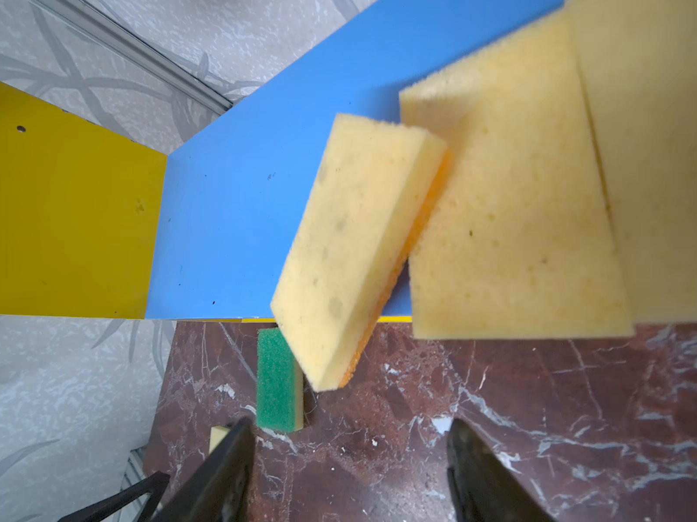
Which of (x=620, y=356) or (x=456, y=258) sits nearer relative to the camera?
(x=456, y=258)

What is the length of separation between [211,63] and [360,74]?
485 mm

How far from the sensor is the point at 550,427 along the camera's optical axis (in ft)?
0.728

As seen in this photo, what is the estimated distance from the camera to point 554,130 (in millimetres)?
107

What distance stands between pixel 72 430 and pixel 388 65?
30.34 inches

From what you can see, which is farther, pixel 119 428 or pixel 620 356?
pixel 119 428

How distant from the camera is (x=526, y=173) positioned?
4.32 inches

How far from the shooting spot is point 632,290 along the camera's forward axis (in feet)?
0.294

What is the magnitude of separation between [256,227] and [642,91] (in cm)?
22.7

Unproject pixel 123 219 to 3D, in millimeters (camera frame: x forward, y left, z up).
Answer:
(340, 262, 45)

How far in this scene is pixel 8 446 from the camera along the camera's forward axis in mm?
482

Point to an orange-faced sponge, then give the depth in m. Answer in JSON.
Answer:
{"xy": [355, 244], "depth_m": 0.131}

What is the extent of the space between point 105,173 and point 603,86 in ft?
1.412

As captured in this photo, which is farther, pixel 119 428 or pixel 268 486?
pixel 119 428

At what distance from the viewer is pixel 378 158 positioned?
0.127 metres

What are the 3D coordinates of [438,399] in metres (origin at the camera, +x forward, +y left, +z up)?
(0.273, -0.083, -0.120)

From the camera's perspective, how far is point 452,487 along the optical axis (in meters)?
0.091

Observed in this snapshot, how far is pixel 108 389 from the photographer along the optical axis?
0.579 metres
